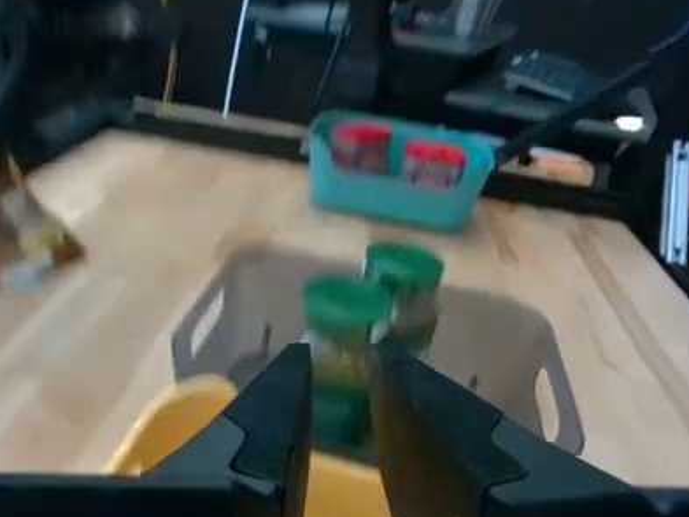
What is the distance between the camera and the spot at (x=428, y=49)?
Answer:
102.8 cm
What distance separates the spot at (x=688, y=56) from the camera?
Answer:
69.2 cm
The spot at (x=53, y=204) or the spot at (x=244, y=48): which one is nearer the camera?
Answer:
the spot at (x=53, y=204)
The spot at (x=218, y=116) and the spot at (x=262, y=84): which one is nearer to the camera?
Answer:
the spot at (x=218, y=116)
